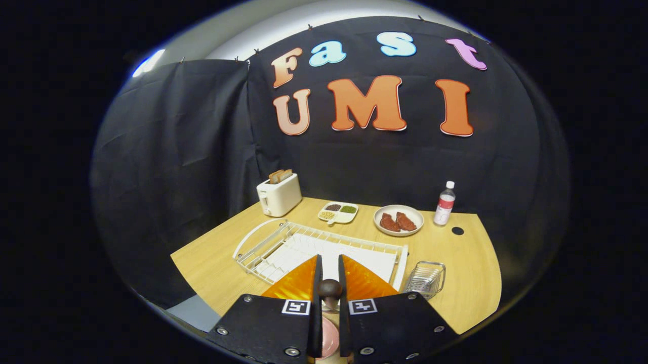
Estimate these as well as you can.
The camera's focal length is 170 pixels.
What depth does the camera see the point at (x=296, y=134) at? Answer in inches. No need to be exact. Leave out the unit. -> 33
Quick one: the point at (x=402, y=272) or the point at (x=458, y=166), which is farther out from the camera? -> point at (x=458, y=166)
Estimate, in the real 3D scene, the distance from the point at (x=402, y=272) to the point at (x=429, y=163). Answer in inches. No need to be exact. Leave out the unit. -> 21
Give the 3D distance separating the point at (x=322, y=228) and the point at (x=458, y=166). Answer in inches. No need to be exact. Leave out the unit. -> 24
